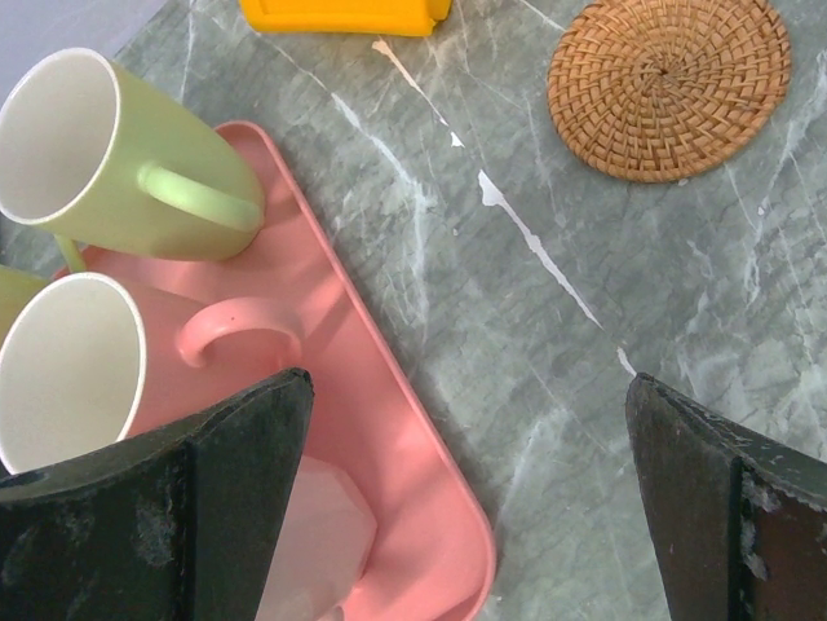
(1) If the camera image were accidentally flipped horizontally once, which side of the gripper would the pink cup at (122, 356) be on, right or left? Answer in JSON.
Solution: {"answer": "right"}
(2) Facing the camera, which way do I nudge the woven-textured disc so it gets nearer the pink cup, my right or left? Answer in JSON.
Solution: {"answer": "right"}
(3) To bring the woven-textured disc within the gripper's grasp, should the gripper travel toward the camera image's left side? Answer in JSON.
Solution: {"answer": "no"}
